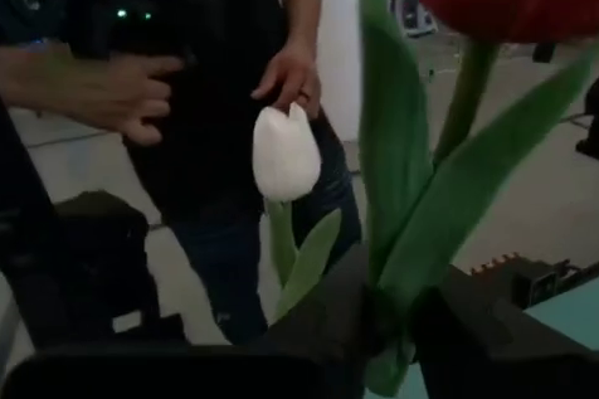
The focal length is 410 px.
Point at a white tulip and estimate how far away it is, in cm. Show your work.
Pixel: (286, 146)
Endpoints: (286, 115), (286, 200)
Size in the image = 200 - 115 = 85 px
Physical size ~ 4.2 cm
Distance = focal length * physical size / size in the image = 410 * 4.2 / 85 = 20.3 cm
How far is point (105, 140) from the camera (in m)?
3.290
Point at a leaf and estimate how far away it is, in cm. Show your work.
Pixel: (394, 139)
Endpoints: (361, 126), (426, 120)
Size in the image = sqrt((426 - 361)**2 + (126 - 120)**2) = 65 px
Physical size ~ 1.3 cm
Distance = focal length * physical size / size in the image = 410 * 1.3 / 65 = 8.2 cm
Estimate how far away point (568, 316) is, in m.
0.476
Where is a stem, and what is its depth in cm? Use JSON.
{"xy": [478, 77], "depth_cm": 8.2}
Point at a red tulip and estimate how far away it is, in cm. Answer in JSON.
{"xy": [490, 11], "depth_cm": 6.9}
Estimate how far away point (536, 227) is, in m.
2.028
